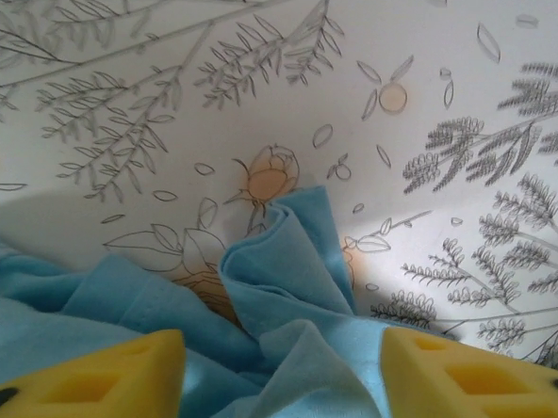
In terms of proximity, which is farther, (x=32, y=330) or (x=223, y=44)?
(x=223, y=44)

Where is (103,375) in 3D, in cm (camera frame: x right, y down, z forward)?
(-3.4, 3.2, 7.0)

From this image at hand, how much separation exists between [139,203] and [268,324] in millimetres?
57

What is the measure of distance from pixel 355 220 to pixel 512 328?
7.7 centimetres

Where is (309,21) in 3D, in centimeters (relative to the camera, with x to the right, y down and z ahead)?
(0.9, -5.7, 11.2)

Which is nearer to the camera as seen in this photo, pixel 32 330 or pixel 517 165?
pixel 32 330

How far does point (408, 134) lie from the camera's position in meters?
0.121

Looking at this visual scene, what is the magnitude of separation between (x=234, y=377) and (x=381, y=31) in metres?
0.113

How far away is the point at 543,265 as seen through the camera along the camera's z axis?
0.135 meters

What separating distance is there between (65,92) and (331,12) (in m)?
0.085

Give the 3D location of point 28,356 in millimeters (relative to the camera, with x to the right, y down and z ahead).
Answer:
(-60, 36, 87)

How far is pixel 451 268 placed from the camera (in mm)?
133

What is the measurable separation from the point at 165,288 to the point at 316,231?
5.1 cm

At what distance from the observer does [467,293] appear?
13.5 centimetres

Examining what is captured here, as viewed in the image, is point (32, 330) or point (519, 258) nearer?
point (32, 330)

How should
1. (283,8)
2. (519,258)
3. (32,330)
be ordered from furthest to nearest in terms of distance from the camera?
1. (519,258)
2. (283,8)
3. (32,330)

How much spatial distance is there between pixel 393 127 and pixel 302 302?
2.50 inches

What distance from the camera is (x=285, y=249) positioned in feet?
0.356

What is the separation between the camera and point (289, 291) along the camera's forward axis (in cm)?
11.0

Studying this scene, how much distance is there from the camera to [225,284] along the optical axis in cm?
11.0

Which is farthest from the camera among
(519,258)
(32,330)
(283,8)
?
(519,258)

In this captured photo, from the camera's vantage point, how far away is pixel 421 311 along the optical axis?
0.445 feet

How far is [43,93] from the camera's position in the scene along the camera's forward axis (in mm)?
110
